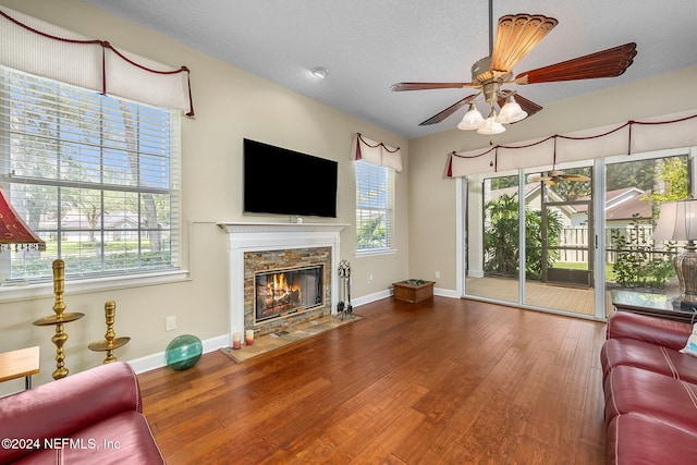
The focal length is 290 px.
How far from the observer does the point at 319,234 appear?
12.8 ft

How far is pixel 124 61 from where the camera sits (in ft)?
7.63

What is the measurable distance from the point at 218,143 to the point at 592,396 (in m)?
3.83

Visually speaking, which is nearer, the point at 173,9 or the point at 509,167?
the point at 173,9

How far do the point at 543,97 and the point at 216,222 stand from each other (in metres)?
4.40

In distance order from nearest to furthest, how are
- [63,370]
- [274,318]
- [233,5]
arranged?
[63,370]
[233,5]
[274,318]

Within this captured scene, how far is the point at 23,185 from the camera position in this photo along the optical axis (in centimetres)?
201

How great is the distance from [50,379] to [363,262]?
11.7 ft

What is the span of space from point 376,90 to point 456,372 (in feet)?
10.7

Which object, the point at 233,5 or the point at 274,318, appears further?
the point at 274,318

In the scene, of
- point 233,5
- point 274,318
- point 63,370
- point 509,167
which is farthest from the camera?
point 509,167

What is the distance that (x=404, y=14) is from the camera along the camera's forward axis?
2.33 meters

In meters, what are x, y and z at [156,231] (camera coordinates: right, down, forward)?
(-1.75, -0.01, 2.61)

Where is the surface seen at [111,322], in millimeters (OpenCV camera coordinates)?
(-1764, 673, 2135)

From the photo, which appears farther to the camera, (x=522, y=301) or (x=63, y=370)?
(x=522, y=301)

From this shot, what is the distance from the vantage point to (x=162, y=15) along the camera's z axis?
2.35 metres

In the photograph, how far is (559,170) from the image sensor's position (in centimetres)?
403

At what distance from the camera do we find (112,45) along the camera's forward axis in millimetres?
2320

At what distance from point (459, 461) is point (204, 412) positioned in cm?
159

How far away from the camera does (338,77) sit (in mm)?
3307

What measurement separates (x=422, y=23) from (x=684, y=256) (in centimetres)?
295

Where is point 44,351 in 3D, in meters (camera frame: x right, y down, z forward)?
(-2.17, 0.85, 2.04)

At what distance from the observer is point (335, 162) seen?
13.6 ft
